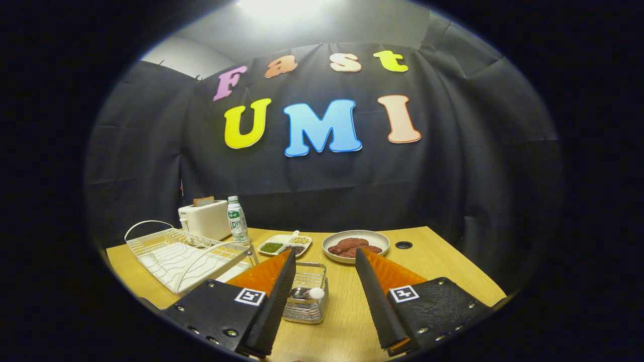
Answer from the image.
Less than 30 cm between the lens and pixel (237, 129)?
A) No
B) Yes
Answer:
A
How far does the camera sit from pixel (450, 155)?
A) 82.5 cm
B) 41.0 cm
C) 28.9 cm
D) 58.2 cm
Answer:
D
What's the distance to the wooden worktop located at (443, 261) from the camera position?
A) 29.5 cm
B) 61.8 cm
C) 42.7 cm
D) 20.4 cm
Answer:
A
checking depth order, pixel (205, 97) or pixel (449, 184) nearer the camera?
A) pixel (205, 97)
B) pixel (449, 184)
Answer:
B
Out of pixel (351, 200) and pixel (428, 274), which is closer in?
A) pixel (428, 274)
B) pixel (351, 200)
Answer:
A
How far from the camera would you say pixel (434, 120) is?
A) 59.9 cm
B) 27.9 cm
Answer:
A
